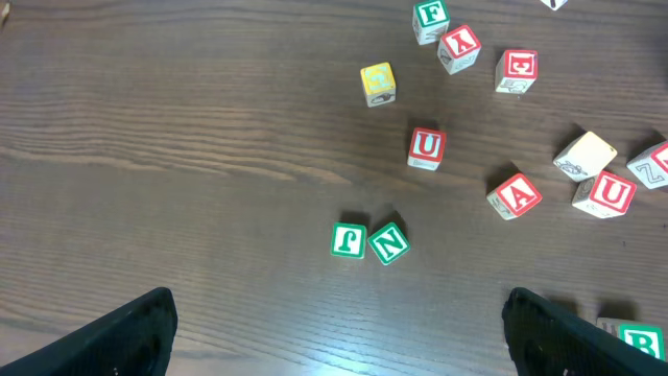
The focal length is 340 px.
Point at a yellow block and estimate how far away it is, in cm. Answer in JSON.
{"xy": [377, 73], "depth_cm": 34.3}
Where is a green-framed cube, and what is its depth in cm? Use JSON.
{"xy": [423, 25], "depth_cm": 34.8}
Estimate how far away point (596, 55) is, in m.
0.345
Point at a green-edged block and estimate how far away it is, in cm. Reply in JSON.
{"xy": [388, 241], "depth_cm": 30.9}
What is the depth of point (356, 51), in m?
0.386
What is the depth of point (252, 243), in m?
0.358
